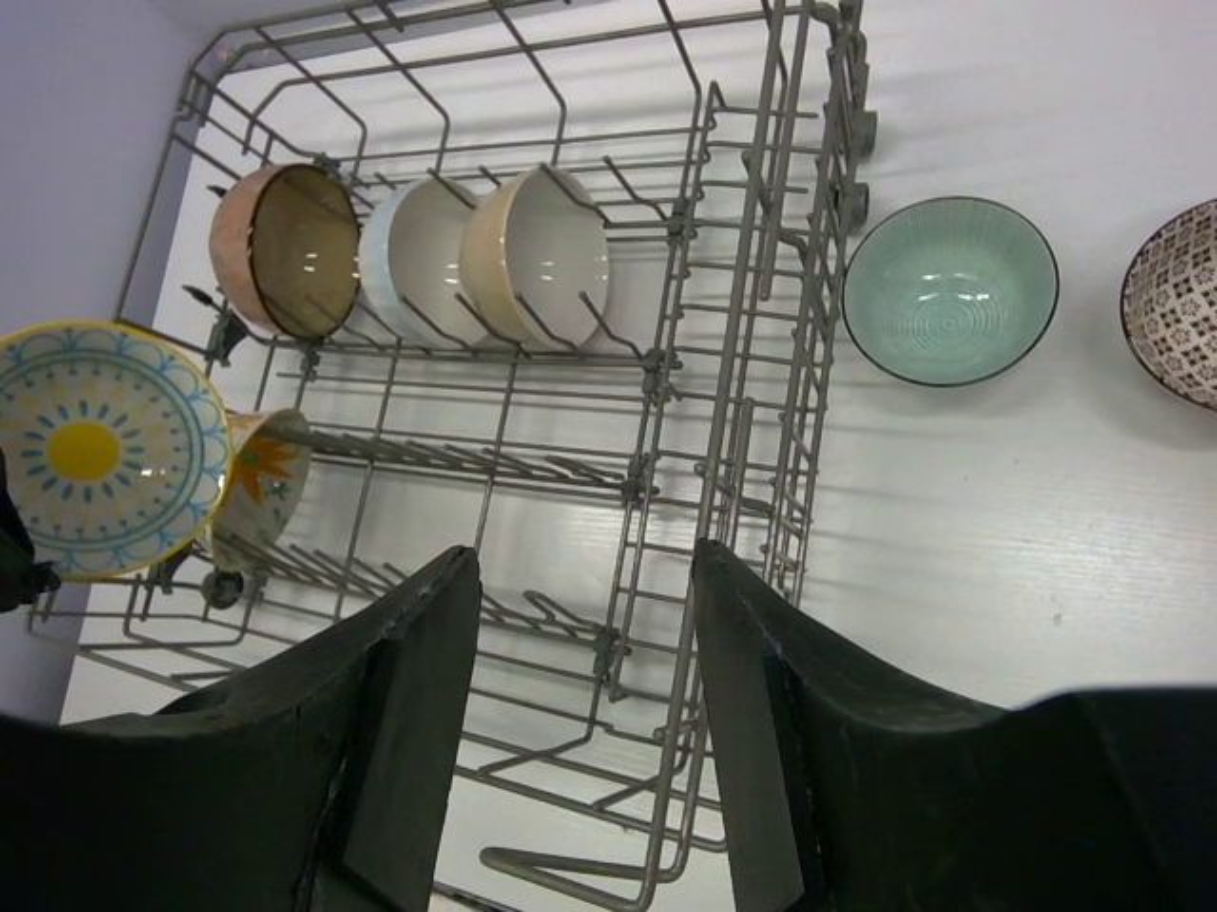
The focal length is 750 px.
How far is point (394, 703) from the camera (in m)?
0.090
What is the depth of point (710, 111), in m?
0.527
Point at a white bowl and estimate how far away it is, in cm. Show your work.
Pixel: (423, 257)
Edge pixels: (415, 180), (427, 347)
Apparent span = √((427 - 415)² + (347 - 180)²) = 167 px
True span ≈ 11.1 cm
Depth = focal length × true span / apparent span = 750 × 11.1 / 167 = 49.9 cm
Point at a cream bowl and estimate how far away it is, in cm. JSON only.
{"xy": [542, 257], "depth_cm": 49.5}
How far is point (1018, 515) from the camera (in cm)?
42.9
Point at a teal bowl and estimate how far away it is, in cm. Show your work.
Pixel: (947, 289)
Edge pixels: (950, 196), (950, 386)
Apparent span = 386 - 196 = 190 px
True span ≈ 10.9 cm
Depth = focal length × true span / apparent span = 750 × 10.9 / 190 = 43.0 cm
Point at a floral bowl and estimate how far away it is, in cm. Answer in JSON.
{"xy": [265, 485], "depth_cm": 57.6}
